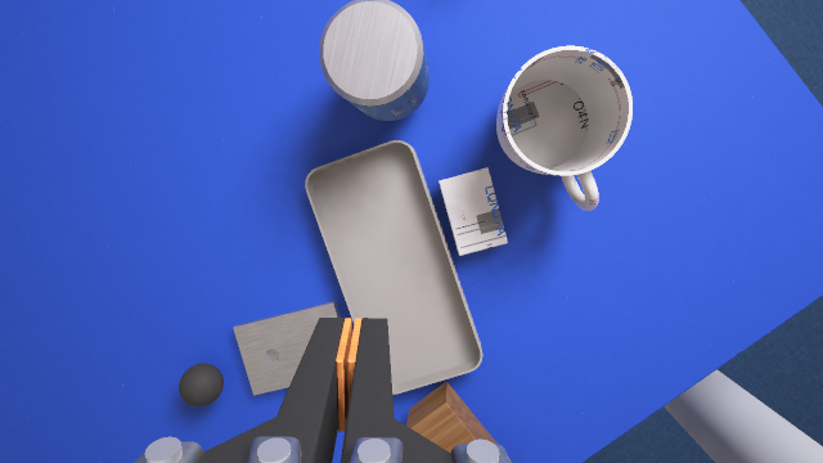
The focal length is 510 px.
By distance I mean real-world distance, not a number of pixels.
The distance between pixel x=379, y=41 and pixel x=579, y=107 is 19 cm.
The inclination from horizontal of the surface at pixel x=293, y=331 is 0 deg.
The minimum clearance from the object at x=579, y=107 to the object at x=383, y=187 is 7 cm.
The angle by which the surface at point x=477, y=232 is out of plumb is 90 deg.
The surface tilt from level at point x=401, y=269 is 0 deg.
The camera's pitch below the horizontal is 82 deg.
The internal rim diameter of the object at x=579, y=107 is 8 cm.
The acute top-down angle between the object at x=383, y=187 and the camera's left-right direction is 71 deg.
